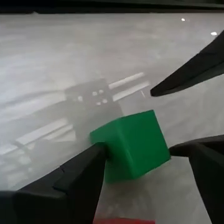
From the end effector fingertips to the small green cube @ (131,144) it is 0.6 inches.
